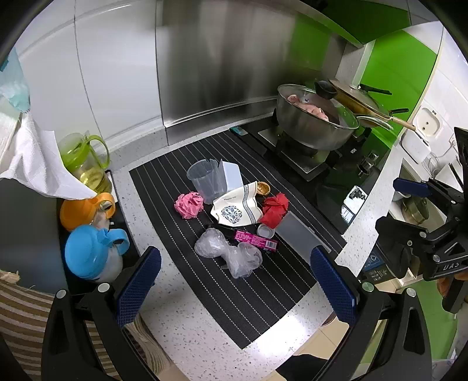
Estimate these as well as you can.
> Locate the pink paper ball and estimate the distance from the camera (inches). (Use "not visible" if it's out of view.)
189,204, 13 inches
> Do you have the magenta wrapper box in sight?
yes
